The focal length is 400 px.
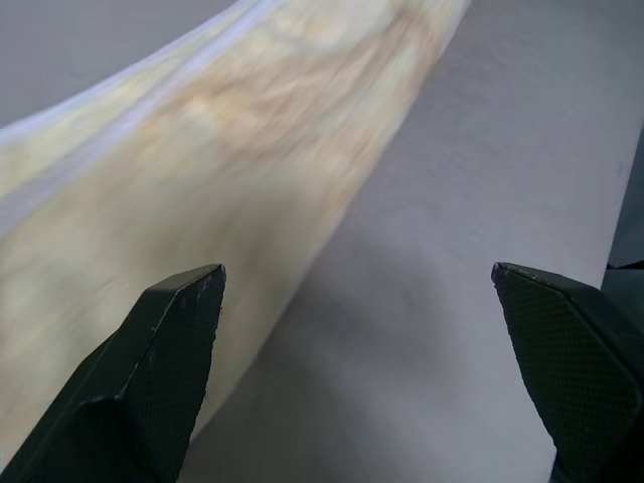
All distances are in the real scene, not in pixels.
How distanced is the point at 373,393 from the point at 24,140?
0.169m

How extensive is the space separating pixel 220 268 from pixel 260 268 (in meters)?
0.045

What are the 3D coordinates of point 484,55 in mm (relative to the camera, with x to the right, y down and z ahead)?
(101, -117, 246)

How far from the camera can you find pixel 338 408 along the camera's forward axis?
0.133 meters

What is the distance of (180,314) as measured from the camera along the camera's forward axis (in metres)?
0.077

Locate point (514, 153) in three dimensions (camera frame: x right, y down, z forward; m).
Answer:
(0.102, -0.047, 0.210)

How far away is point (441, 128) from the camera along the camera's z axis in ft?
0.684

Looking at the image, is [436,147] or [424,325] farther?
[436,147]

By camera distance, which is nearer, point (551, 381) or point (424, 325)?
point (551, 381)

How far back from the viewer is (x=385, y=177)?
18.5cm

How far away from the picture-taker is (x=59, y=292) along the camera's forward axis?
130 mm

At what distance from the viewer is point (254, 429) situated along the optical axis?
0.125 meters

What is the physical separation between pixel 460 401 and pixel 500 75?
0.196m

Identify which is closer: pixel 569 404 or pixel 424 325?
pixel 569 404

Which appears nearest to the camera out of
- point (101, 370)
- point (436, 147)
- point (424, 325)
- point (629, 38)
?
point (101, 370)

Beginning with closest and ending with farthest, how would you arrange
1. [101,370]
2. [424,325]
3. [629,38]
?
1. [101,370]
2. [424,325]
3. [629,38]

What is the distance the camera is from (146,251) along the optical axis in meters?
0.142

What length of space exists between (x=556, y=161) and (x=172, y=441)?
0.224 meters

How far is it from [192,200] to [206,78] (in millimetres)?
67

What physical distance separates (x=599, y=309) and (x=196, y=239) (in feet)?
0.407

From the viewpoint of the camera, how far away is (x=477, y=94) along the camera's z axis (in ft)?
0.747

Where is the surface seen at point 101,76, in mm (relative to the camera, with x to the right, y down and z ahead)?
(-104, -78, 185)

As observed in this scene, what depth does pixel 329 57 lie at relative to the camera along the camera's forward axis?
205mm
